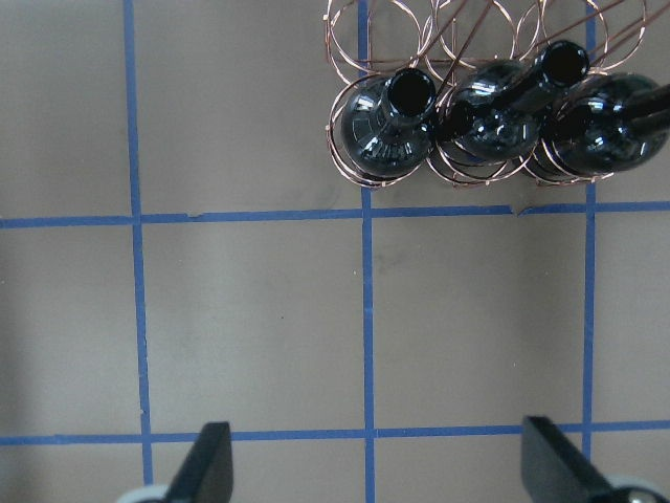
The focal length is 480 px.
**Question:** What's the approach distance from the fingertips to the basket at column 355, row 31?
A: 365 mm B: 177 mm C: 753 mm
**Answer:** A

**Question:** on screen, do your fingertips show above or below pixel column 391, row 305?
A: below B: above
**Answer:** A

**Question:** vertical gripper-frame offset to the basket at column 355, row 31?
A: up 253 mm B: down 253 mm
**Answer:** A

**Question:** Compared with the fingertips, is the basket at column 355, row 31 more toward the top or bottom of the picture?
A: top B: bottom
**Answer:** A

